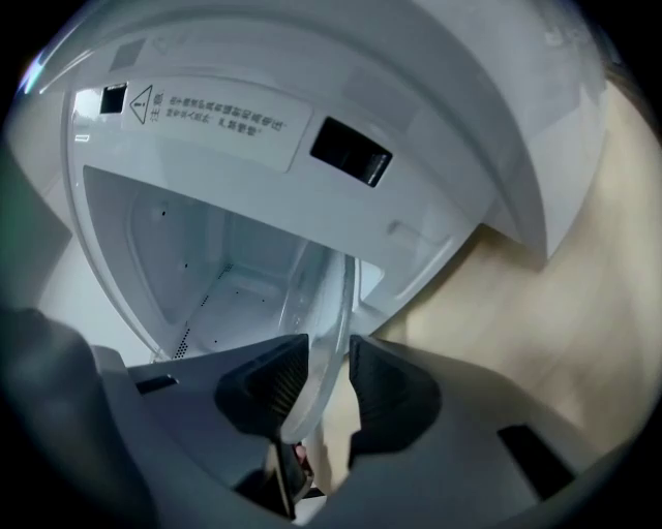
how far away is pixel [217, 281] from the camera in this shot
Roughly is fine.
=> ~312 mm
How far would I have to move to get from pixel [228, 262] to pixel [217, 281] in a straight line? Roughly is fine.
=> ~57 mm
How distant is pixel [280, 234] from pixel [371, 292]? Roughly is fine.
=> ~306 mm
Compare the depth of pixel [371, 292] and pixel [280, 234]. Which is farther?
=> Pixel [280, 234]
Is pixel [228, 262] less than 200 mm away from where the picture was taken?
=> No
